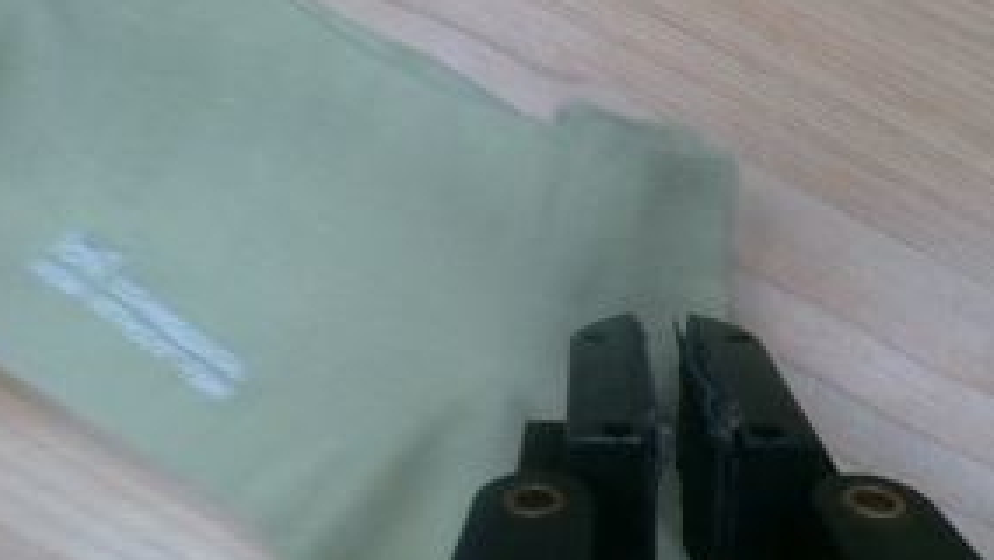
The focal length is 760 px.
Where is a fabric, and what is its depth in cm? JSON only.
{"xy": [253, 236], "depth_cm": 11.6}
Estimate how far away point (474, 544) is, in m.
0.07
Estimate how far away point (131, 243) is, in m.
0.12
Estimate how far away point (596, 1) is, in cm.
14.9
